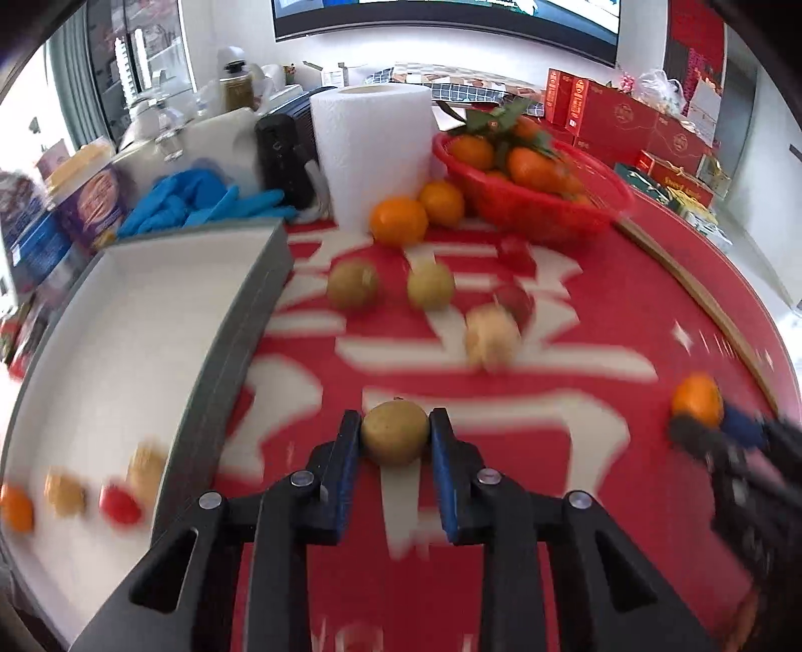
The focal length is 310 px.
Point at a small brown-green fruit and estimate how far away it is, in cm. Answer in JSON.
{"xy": [395, 435], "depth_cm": 10.2}
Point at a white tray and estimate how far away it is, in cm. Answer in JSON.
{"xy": [151, 321], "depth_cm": 16.4}
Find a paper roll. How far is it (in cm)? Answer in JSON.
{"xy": [374, 151], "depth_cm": 16.1}
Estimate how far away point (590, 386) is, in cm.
13.4
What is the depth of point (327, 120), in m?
0.144
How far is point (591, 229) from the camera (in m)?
0.171
